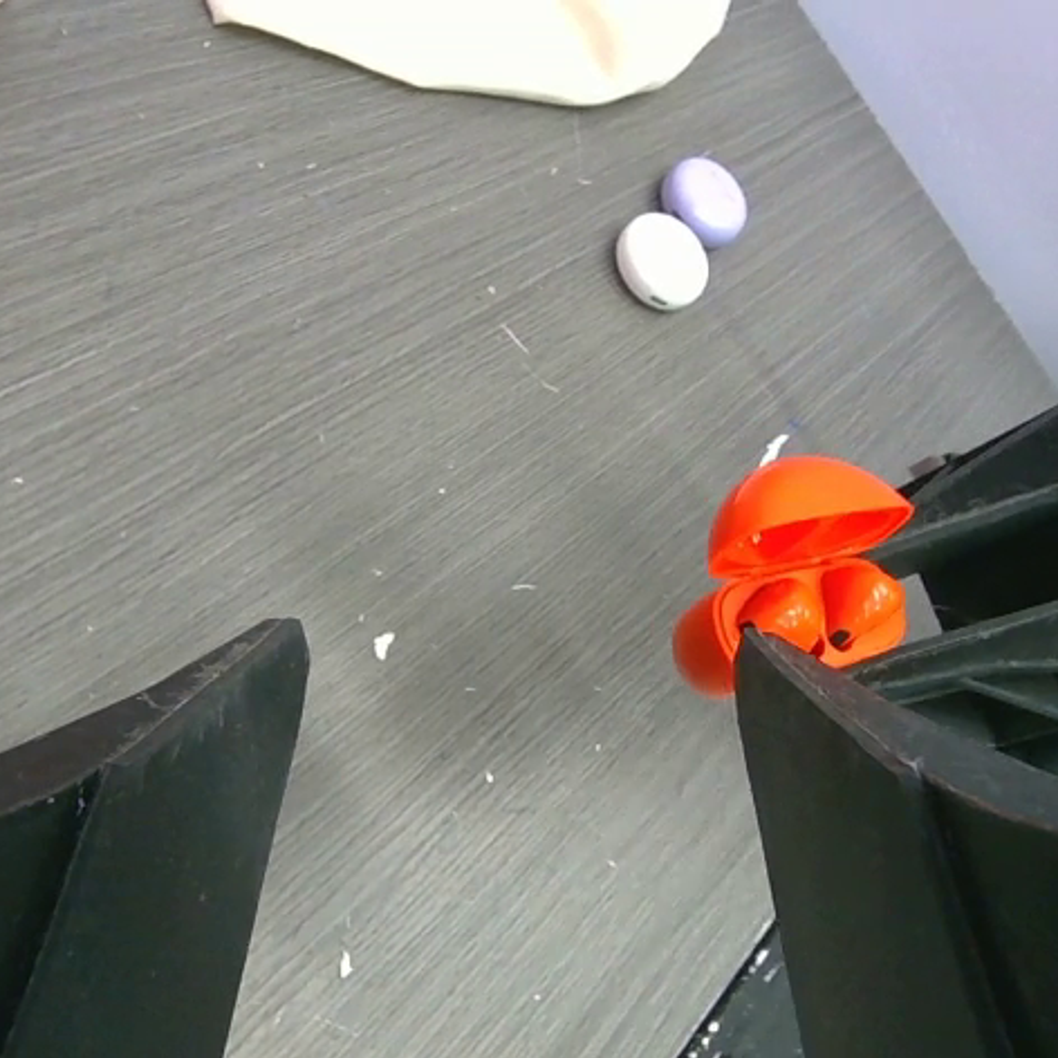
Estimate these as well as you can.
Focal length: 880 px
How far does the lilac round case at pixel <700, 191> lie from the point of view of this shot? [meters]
0.45 meters
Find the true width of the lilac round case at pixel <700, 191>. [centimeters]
5 centimeters
